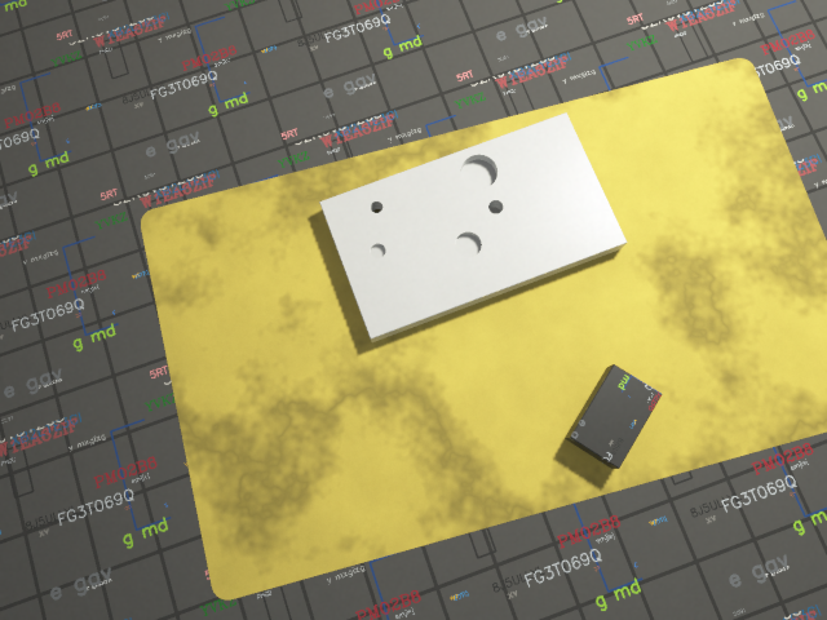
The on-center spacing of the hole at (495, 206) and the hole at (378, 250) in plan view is 0.10 meters.
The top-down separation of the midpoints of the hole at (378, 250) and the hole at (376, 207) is 0.04 meters.
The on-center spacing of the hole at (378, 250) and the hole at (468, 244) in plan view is 0.07 meters.
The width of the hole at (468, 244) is 0.02 meters.
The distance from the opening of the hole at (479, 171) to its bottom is 0.01 meters.
